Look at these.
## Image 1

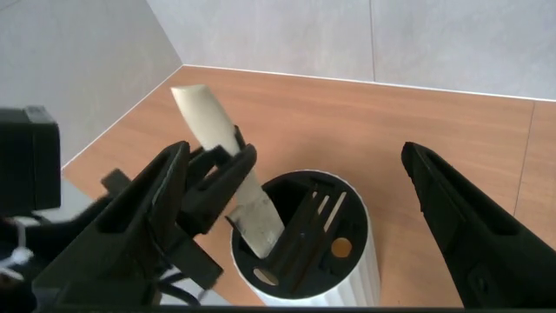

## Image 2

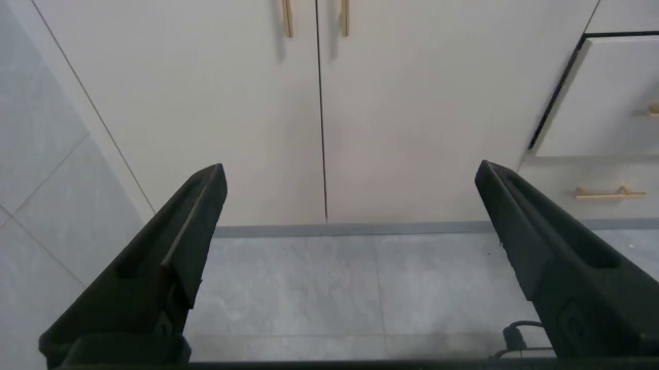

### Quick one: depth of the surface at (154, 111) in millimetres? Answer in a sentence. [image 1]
I'd estimate 990mm.

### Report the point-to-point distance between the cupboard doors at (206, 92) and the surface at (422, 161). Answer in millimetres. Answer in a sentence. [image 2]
I get 446mm.

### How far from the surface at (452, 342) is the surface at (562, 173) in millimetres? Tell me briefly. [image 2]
Somewhere around 458mm.

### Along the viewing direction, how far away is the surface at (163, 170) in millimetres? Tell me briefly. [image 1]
About 100mm.

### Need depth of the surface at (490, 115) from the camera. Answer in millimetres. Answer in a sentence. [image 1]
It's roughly 565mm from the lens.

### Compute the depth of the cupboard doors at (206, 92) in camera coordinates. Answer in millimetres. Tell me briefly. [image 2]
583mm from the camera.

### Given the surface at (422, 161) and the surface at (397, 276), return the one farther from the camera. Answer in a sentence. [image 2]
The surface at (397, 276) lies farther out.

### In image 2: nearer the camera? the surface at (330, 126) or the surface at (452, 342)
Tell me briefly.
Closer: the surface at (330, 126)

